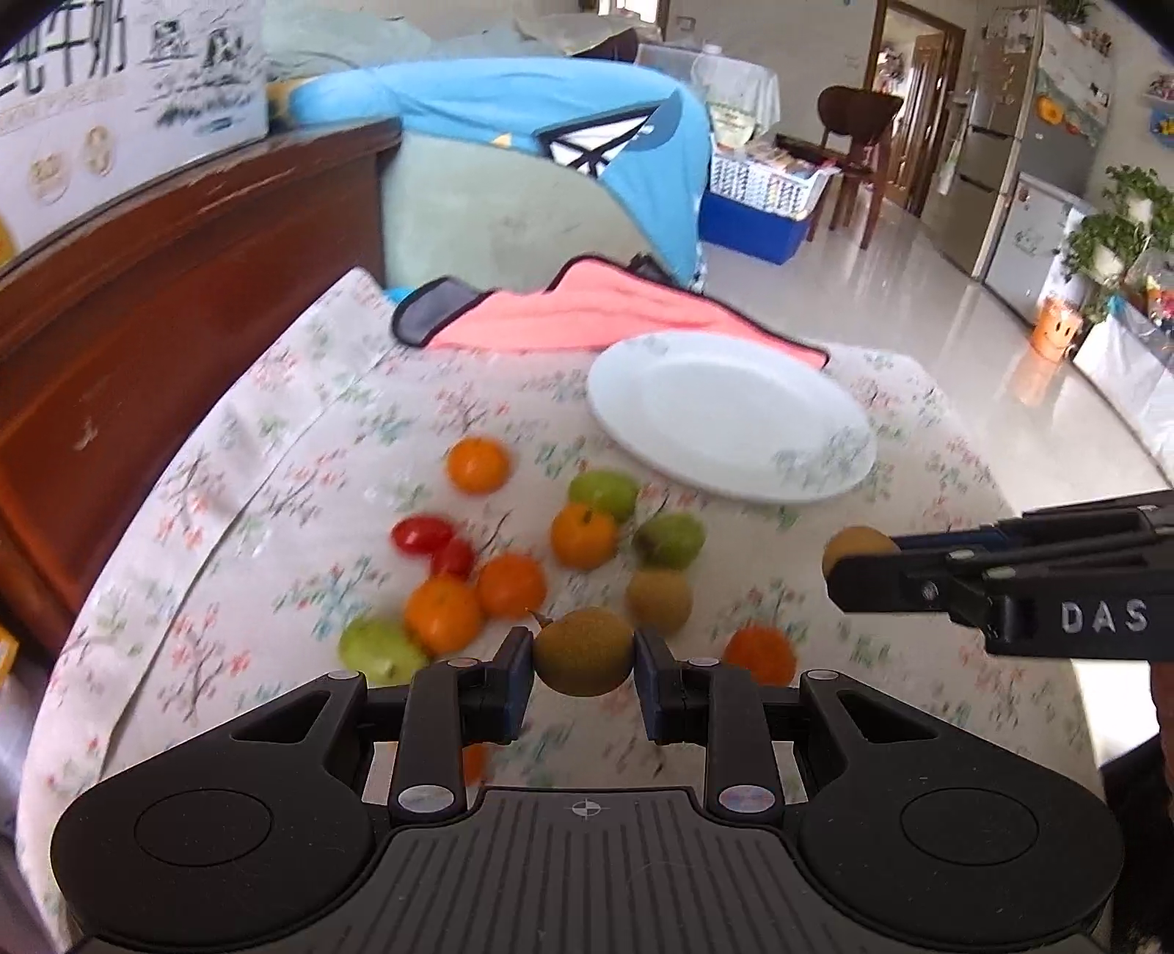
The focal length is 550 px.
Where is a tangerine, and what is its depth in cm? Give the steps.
Location: (478, 461)
Edge pixels: (446, 465), (511, 465)
Apparent span = 511 - 446 = 65 px
Actual span ≈ 3.4 cm
Distance = focal length * actual span / apparent span = 550 * 3.4 / 65 = 28.8 cm
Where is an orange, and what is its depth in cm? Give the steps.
Location: (511, 581)
Edge pixels: (476, 593), (544, 577)
Apparent span = sqrt((544 - 476)^2 + (593 - 577)^2) = 70 px
Actual span ≈ 3.0 cm
Distance = focal length * actual span / apparent span = 550 * 3.0 / 70 = 23.6 cm
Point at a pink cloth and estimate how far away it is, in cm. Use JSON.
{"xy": [596, 306], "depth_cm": 42.4}
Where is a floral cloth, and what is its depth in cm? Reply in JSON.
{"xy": [226, 597], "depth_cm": 22.6}
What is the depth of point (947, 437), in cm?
40.0
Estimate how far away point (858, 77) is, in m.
3.061
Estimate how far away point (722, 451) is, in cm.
33.4
